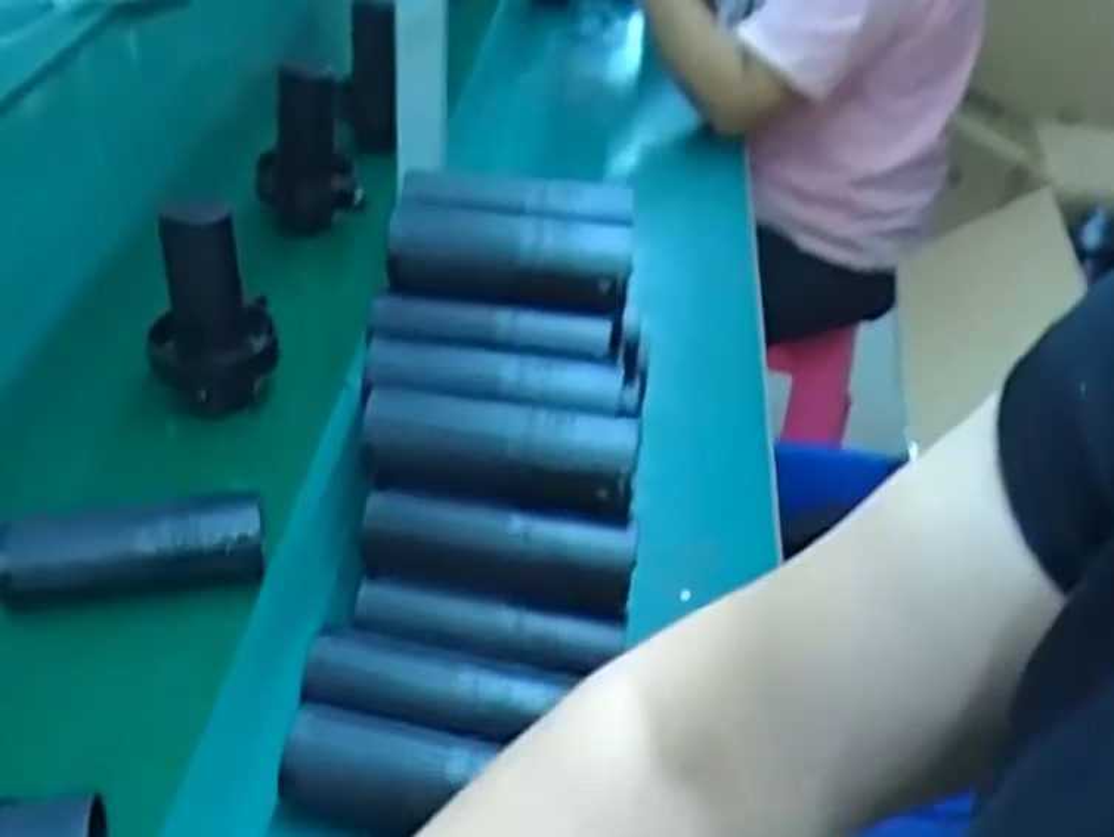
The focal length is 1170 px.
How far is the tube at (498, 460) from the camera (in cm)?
69.8
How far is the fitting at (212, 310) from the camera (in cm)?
89.9
